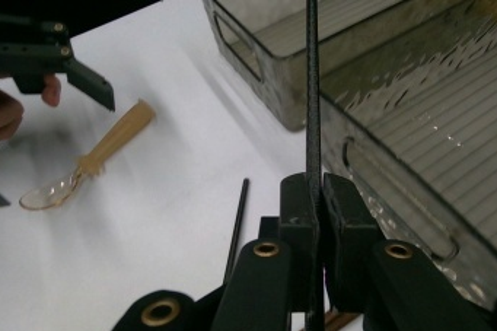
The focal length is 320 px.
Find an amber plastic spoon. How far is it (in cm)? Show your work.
Location: (83, 171)
Opposite edges: (32, 209), (152, 110)
Size in pixels = √((152 − 32)² + (209 − 110)²) = 156 px
True size ≈ 12.9 cm
Distance = focal length × true size ÷ size in pixels = 320 × 12.9 ÷ 156 = 26.5 cm
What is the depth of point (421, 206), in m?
0.154
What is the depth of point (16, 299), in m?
0.223
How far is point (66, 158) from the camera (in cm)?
29.1
